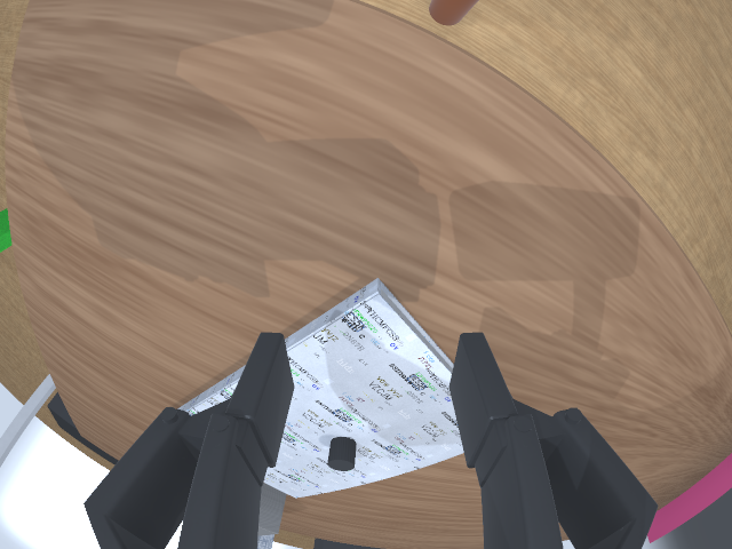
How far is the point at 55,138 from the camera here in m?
0.104

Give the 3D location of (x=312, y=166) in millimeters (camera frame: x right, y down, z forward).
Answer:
(-20, -41, 115)

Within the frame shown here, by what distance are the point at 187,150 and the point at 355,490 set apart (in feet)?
0.974

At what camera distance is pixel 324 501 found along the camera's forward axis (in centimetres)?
27.2

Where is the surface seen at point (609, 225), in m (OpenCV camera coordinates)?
(0.114, -0.023, 0.117)

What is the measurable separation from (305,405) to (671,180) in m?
1.337

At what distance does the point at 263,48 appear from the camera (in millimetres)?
92

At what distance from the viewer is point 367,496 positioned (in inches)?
10.15

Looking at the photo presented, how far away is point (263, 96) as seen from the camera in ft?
0.333

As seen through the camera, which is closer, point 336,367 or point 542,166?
point 542,166

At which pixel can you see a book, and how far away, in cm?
(359,397), 15.9 cm

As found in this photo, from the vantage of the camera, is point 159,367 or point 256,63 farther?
point 159,367

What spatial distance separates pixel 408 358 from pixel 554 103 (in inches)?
35.51

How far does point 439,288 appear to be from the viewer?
0.138m

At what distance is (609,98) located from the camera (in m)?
0.645

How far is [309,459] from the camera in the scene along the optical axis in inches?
7.84

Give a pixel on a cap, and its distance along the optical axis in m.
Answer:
(342, 454), 0.168 m

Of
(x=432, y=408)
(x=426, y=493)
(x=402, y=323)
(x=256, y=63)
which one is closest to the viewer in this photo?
(x=256, y=63)

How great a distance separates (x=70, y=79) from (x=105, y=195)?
0.071 meters
